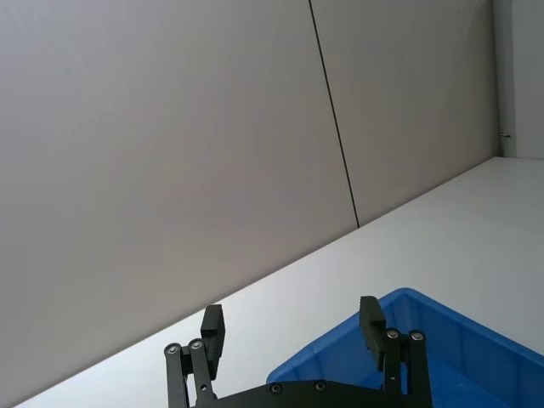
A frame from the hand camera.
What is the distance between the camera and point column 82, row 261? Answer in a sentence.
I'd estimate 44.1 cm.
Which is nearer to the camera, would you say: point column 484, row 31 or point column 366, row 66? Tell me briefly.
Going with point column 366, row 66.
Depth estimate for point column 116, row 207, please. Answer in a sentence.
The camera is 45.0 cm from point column 116, row 207.
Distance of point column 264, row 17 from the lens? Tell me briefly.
Looks like 50.1 cm.
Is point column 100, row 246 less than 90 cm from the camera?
Yes.
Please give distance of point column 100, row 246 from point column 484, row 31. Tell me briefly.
Looks like 82.5 cm.
